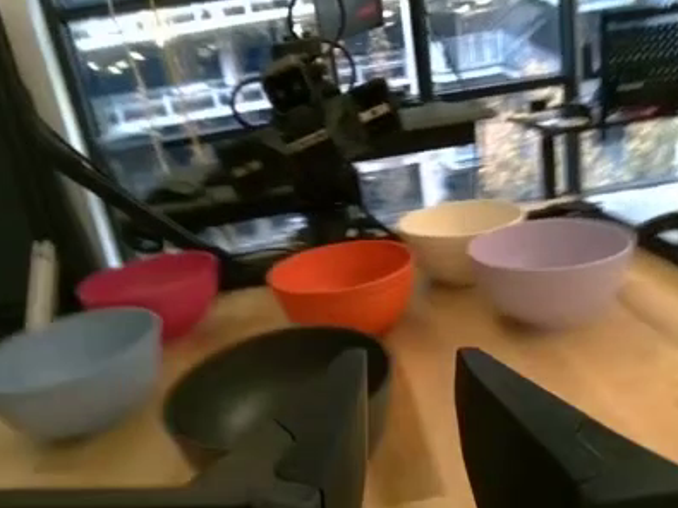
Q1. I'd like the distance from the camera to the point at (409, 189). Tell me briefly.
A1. About 3.17 m from the camera.

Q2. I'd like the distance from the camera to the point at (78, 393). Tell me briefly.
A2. About 0.43 m from the camera.

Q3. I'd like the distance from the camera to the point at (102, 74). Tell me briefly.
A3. About 3.32 m from the camera.

